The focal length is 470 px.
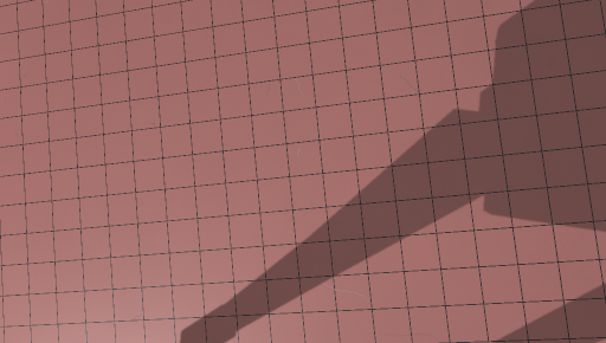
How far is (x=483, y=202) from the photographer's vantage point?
14.5 cm

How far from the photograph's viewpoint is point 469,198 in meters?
0.146

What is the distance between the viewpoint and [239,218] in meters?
0.154

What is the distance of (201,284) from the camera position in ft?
0.506

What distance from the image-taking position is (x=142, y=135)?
15.9 cm

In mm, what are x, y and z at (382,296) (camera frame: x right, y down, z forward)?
(24, 38, 147)

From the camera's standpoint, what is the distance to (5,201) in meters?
0.164

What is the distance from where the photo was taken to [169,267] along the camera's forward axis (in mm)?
156

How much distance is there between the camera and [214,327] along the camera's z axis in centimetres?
15.3

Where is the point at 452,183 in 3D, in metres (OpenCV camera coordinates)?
(0.045, 0.004, 0.147)

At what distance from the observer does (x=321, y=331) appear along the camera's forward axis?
0.149 metres
